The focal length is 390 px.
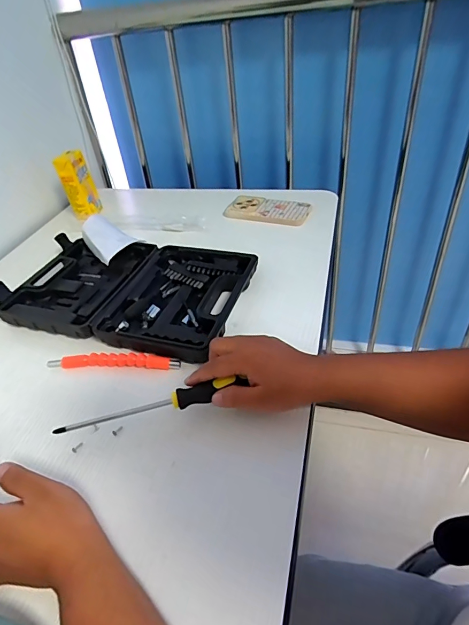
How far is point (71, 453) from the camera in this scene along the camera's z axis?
40.2 centimetres

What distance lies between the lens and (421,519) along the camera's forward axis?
112.5 cm

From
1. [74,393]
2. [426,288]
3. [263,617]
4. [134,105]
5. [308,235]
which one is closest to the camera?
[263,617]

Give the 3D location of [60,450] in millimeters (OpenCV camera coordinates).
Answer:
(-180, 141, 406)

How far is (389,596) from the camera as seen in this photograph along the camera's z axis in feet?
1.47

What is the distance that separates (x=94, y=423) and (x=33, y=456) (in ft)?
0.24

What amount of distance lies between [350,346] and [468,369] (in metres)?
0.97

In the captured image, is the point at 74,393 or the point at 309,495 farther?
the point at 309,495

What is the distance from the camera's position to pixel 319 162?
1018 millimetres

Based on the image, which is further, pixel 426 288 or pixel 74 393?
pixel 426 288

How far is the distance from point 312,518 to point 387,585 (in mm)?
754

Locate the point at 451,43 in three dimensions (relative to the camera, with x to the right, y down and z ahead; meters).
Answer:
(0.422, -0.526, 0.752)

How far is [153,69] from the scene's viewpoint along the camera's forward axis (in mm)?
861

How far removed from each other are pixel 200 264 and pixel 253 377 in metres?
0.26

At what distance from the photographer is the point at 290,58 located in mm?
804

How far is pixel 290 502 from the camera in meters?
0.36

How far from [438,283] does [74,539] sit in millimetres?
1222

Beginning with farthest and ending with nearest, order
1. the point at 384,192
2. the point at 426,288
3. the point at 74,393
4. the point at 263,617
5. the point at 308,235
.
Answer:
1. the point at 426,288
2. the point at 384,192
3. the point at 308,235
4. the point at 74,393
5. the point at 263,617

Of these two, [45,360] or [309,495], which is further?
[309,495]

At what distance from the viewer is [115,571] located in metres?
0.28

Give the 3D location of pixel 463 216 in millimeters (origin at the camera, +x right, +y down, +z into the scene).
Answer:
(632, -266, 1087)

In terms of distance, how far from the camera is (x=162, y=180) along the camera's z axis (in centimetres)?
103.3

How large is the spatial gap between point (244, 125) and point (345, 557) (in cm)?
118.1
